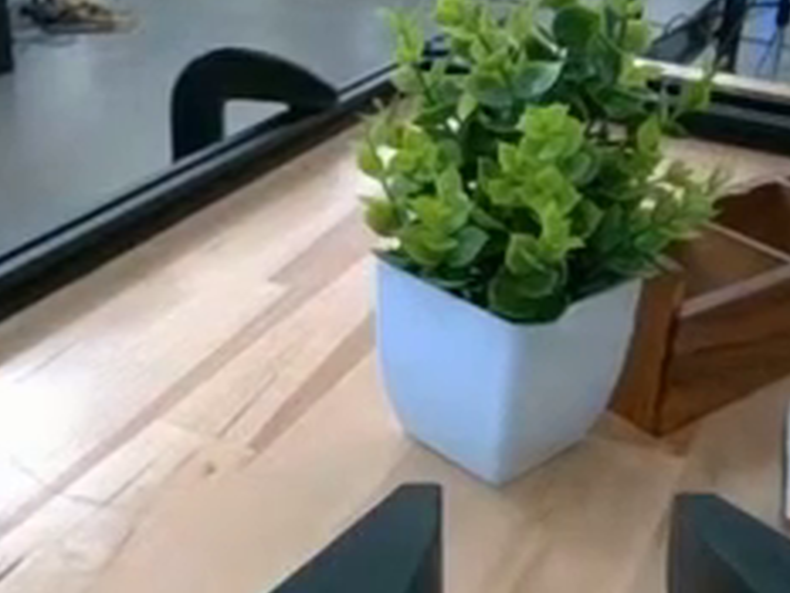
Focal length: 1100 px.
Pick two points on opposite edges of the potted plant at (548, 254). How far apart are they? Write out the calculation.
Physical span ≈ 15.2 cm
Edge pixels: (525, 5), (566, 447)
Apparent span = √((566 - 525)² + (447 - 5)²) = 444 px
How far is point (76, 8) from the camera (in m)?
3.697
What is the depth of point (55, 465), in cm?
36.9
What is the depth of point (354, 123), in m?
0.700
